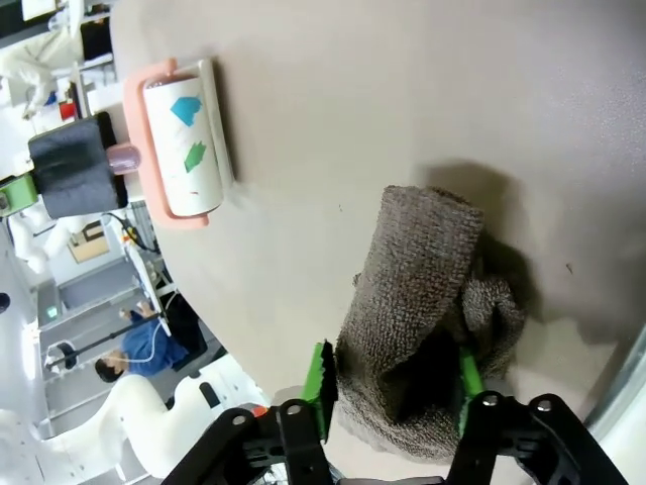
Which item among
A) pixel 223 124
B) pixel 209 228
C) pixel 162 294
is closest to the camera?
pixel 223 124

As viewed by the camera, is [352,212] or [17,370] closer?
[352,212]

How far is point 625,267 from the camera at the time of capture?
88 millimetres

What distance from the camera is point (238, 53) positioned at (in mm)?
216

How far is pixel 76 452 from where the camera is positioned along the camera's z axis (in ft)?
1.842

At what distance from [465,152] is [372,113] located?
4.8 cm

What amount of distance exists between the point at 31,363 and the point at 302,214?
4.989 m

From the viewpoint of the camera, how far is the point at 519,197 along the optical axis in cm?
11.4

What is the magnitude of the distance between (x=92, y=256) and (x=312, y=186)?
3.094 metres

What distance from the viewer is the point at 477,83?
109 millimetres

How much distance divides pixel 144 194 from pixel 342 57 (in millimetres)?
184

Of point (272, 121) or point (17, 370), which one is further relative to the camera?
point (17, 370)

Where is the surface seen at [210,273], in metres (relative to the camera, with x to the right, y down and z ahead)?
(-0.141, 0.026, 0.473)

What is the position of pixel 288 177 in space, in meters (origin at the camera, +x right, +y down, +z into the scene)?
(-0.018, -0.048, 0.228)

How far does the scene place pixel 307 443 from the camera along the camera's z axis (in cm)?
8.4

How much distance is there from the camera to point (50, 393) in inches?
128.75

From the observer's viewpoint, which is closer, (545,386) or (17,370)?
(545,386)

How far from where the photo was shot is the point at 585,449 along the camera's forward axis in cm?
6.5

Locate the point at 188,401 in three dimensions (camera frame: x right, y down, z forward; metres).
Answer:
(-0.255, 0.292, 0.659)

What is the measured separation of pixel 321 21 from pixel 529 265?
141 mm

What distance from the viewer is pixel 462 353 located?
0.392ft

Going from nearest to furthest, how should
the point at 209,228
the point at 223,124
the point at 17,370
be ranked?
the point at 223,124
the point at 209,228
the point at 17,370

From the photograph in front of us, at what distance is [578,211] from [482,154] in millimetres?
40
